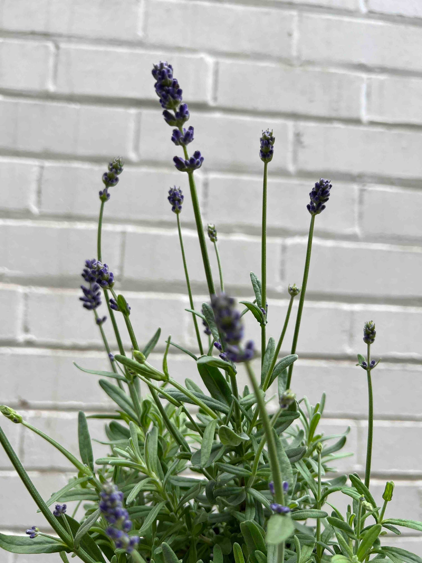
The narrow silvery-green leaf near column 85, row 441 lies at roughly 578 mm from the camera.
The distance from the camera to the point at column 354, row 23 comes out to 1110 mm.
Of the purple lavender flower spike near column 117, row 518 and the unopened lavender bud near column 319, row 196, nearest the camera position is the purple lavender flower spike.
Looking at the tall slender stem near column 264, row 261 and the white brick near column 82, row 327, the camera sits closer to the tall slender stem.
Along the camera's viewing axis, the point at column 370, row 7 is 1113 mm out.
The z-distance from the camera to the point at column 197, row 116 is 1072 mm.
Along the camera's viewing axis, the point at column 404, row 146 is 1106 mm out.
